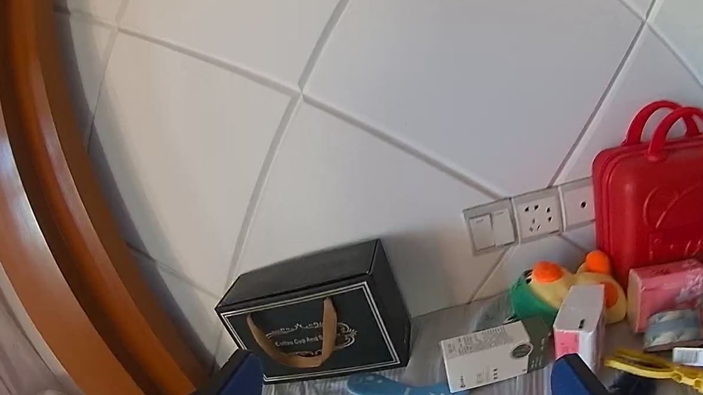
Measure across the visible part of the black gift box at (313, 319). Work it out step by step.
Physical span ≈ 20.3 cm
Opposite edges: (300, 256), (326, 376)
Apparent span = √((326 - 300)² + (376 - 256)²) = 123 px
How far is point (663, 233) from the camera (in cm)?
41.0
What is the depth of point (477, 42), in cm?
45.3
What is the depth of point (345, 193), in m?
0.558
